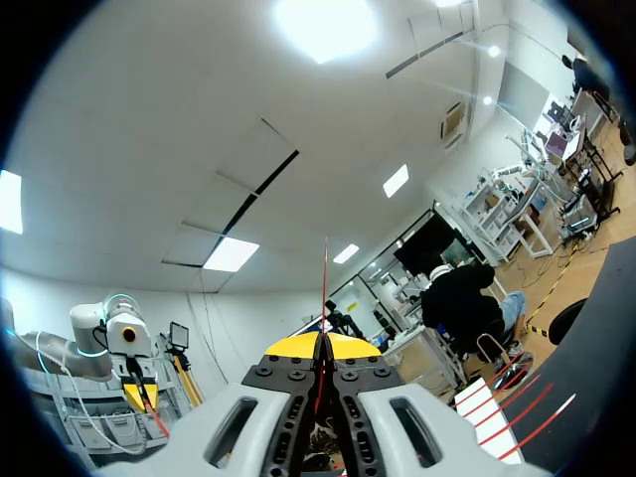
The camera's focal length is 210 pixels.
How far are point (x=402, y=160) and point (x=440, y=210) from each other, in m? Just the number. 2.752
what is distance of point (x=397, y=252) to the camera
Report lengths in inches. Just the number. 79.7
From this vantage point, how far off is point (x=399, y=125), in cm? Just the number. 232.0
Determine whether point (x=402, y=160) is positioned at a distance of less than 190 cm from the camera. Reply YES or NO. NO
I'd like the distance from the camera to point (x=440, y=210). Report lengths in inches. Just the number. 197.4
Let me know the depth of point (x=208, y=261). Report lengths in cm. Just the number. 229.2
